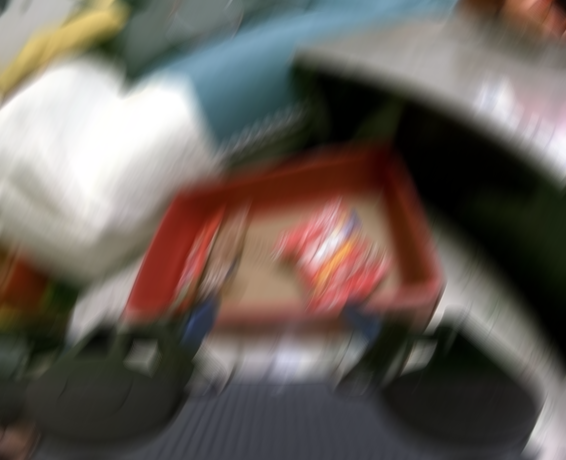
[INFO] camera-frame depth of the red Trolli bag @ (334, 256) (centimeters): 24.2
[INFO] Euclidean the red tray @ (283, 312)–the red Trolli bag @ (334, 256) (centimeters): 8.5
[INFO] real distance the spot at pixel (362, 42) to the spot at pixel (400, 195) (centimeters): 20.2
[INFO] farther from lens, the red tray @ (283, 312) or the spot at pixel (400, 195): spot at pixel (400, 195)
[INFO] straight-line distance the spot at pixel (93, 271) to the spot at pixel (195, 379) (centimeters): 44.5
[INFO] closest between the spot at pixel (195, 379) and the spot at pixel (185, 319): spot at pixel (195, 379)
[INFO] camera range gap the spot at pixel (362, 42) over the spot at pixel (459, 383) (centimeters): 20.3
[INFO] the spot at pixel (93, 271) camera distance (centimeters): 37.4
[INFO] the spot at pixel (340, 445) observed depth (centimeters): 3.6
